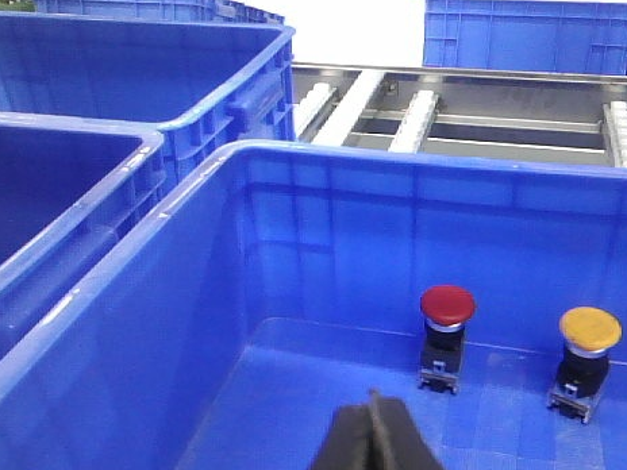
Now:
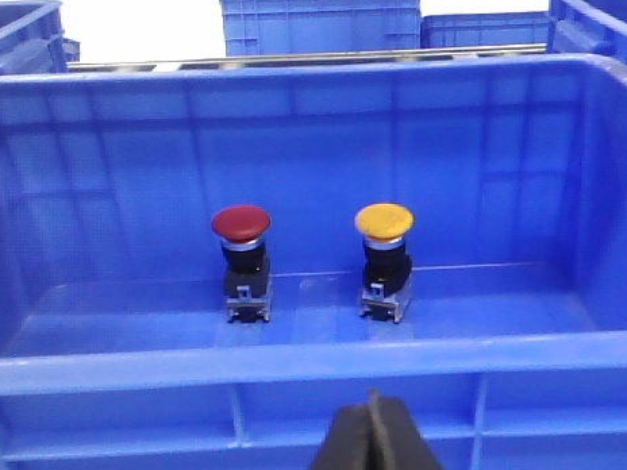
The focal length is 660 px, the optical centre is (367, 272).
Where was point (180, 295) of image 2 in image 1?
[376, 347]
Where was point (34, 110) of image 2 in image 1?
[279, 173]
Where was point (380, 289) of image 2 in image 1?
[573, 391]
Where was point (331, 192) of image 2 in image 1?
[536, 279]
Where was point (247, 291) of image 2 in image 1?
[442, 366]
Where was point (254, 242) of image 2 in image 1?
[456, 326]
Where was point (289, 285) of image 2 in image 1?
[479, 356]
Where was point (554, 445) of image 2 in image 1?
out of view
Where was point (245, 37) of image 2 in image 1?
[445, 37]
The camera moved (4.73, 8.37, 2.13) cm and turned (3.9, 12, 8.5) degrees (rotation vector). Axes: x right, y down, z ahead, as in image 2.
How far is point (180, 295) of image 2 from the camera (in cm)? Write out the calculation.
In image 1: (376, 347)
Lens distortion: small
Without the rotation = (376, 347) rotated by (-3.9, -12, -8.5) degrees = (251, 403)
Shift in y = 403 - 295 = 108 px
Pixels from centre = 403 - 272 = 131 px
Depth = (focal length * move down - pixels from centre * move ahead) / shift = (660 * 8.37 - 131 * 2.13) / 108 = (5524.2 - 279.03) / 108 = 5245.17 / 108 = 48.6 cm
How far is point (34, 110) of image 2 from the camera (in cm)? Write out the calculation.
In image 1: (279, 173)
Lens distortion: small
Without the rotation = (279, 173) rotated by (-3.9, -12, -8.5) degrees = (122, 240)
Shift in y = 240 - 110 = 130 px
Pixels from centre = 240 - 272 = -32 px
Depth = (focal length * move down - pixels from centre * move ahead) / shift = (660 * 8.37 - (-32) * 2.13) / 130 = (5524.2 - (-68.16)) / 130 = 5592.36 / 130 = 43.0 cm
